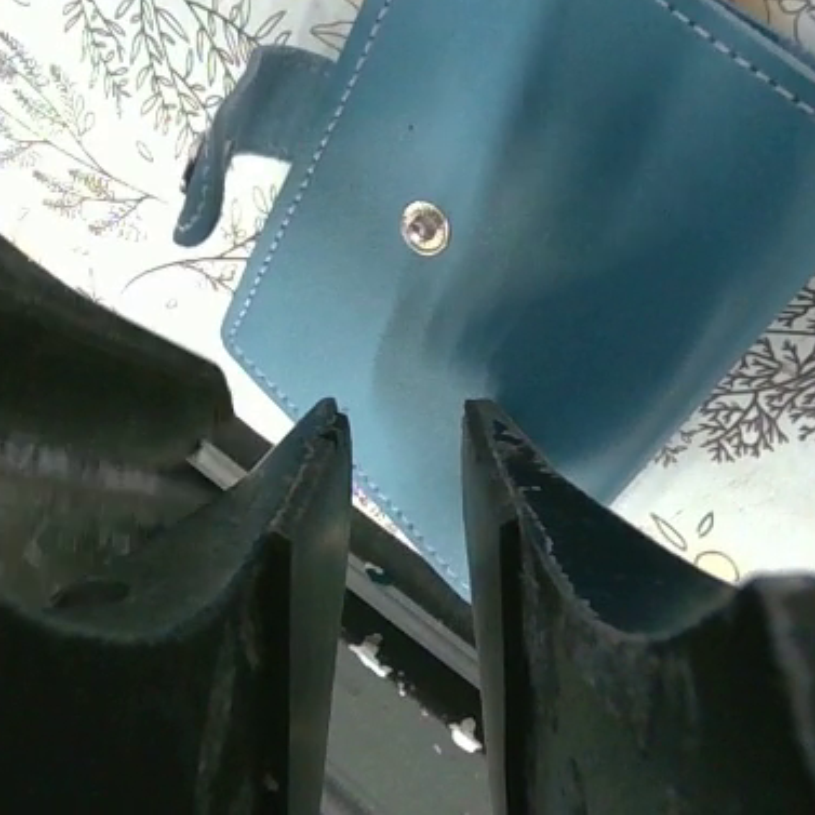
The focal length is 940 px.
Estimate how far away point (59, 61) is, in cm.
20.3
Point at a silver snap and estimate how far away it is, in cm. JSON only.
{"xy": [424, 221], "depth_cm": 14.4}
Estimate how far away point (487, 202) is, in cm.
13.7
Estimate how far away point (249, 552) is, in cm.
8.7
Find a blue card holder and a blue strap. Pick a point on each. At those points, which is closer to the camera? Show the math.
Blue card holder: pixel (589, 171), depth ≈ 12.7 cm
Blue strap: pixel (271, 113), depth ≈ 15.3 cm
Depths: 12.7 < 15.3
Answer: blue card holder
